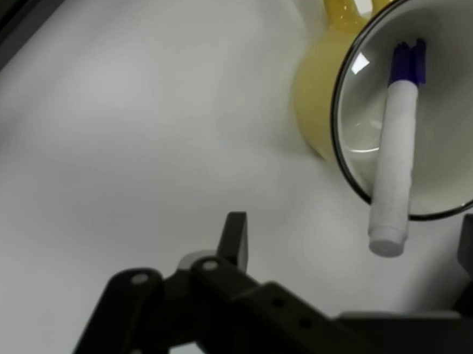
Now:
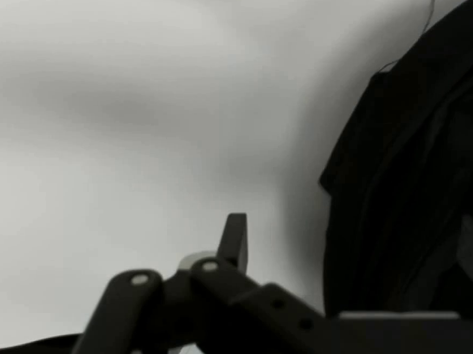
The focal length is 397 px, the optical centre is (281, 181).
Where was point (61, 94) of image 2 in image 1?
hidden
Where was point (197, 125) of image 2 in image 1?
[318, 300]
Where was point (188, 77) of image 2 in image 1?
[320, 263]
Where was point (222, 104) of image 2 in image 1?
[342, 284]
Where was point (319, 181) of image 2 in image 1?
hidden
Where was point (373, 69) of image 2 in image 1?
hidden
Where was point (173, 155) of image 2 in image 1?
hidden
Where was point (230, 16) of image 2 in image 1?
[361, 218]
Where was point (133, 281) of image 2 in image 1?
on the gripper
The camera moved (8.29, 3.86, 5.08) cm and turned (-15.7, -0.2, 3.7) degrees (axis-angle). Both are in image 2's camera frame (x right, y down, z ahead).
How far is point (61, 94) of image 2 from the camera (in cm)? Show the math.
In image 1: hidden, so can't triangulate
Estimated depth ≈ 21.8 cm
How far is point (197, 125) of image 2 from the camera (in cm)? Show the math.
In image 1: (318, 300)
Lens distortion: small
Without the rotation = (318, 300) rotated by (15.7, 0.2, -3.7) degrees = (322, 185)
Disparity in x = 322 − 197 = 125 px
Pixels from centre = 322 − 281 = 41 px
Depth = (focal length × move right − pixels from centre × move ahead) / disparity = (397 × 8.29 − 41 × 5.08) / 125 = (3291.13 − 208.28) / 125 = 3082.85 / 125 = 24.7 cm
